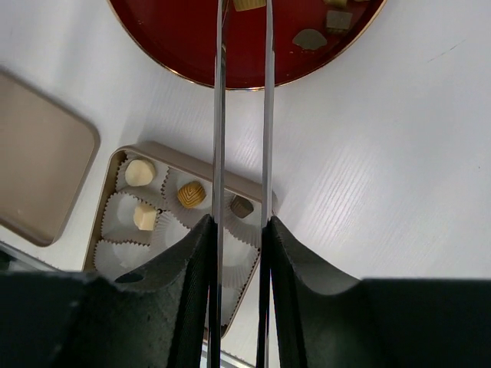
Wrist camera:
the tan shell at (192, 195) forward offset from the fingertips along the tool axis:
5 in.
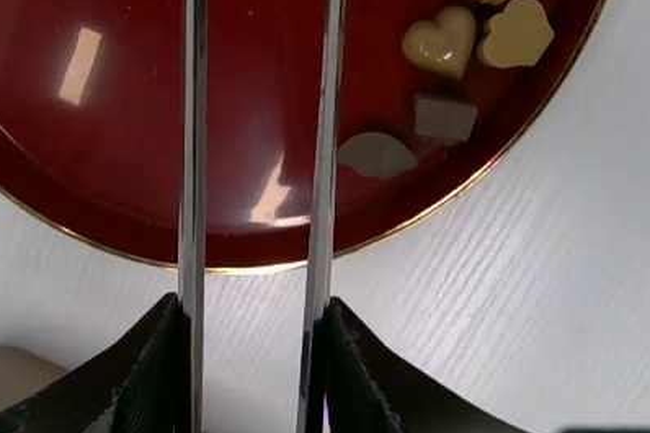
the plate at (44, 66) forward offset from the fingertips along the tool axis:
6 in.
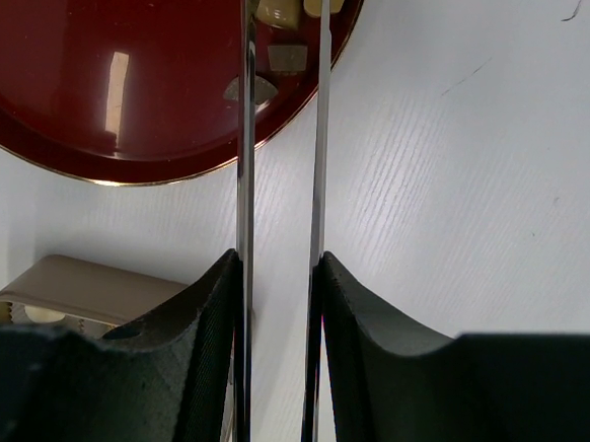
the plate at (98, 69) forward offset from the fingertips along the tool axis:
6 in.
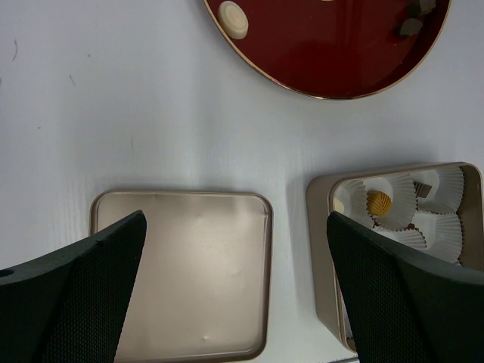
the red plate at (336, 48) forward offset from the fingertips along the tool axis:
10 in.
